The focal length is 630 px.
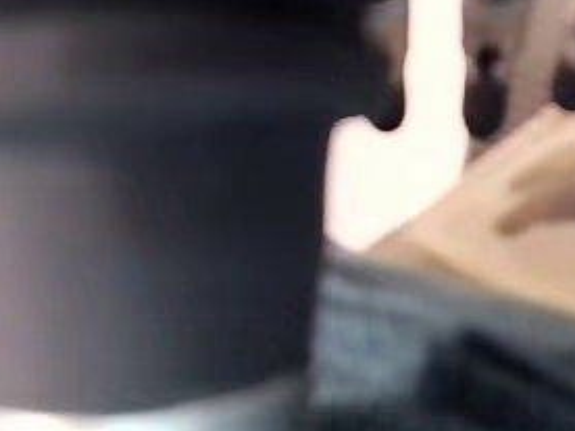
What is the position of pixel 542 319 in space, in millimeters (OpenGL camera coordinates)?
(41, -17, -96)

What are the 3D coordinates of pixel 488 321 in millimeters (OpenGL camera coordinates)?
(32, -17, -95)

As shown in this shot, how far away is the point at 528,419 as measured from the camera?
79 millimetres

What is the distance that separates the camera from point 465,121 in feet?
0.53

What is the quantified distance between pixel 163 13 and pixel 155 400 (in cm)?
2.9

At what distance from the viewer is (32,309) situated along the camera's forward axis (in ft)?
0.16

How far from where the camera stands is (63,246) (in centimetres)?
4.7

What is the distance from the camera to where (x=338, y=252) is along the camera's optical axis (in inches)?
4.51

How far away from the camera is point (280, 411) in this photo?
0.178 feet

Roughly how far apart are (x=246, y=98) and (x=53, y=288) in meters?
0.02

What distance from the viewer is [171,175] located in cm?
4.6

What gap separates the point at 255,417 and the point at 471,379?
44 mm

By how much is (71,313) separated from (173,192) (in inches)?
0.47

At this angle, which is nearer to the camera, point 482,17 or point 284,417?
point 284,417

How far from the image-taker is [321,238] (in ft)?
0.18

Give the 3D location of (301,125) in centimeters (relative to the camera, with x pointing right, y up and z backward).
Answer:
(0.1, 0.7, -4.9)

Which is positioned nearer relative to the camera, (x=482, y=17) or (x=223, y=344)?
(x=223, y=344)

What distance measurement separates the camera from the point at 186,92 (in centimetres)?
4.5
